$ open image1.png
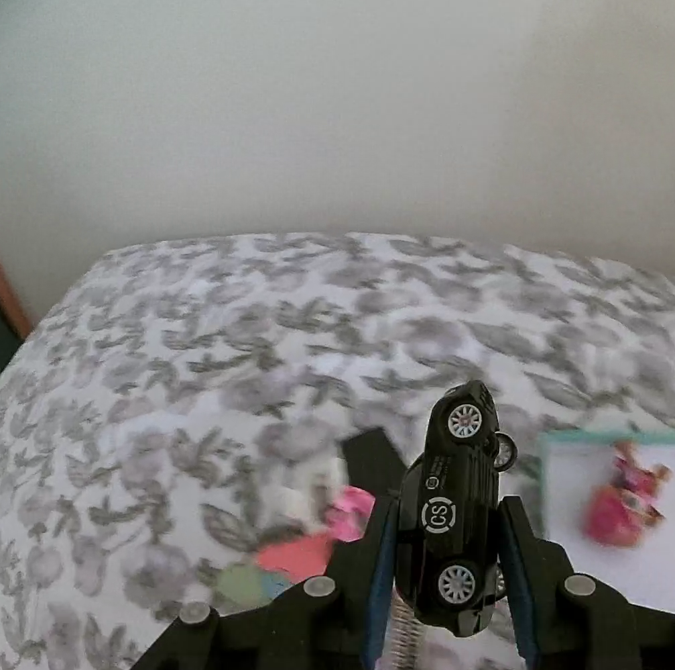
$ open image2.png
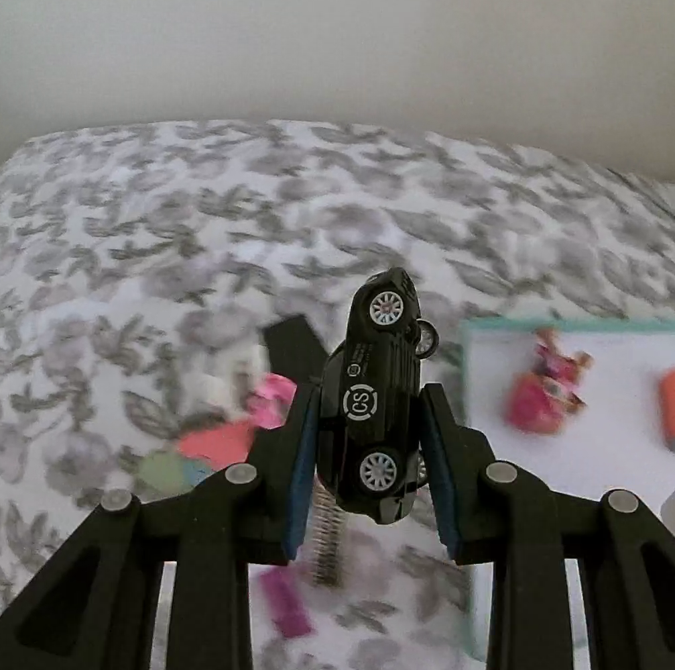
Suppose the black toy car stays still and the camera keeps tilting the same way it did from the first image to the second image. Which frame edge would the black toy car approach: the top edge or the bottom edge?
the top edge

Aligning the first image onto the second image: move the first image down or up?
up

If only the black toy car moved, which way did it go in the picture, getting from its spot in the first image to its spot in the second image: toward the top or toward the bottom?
toward the top

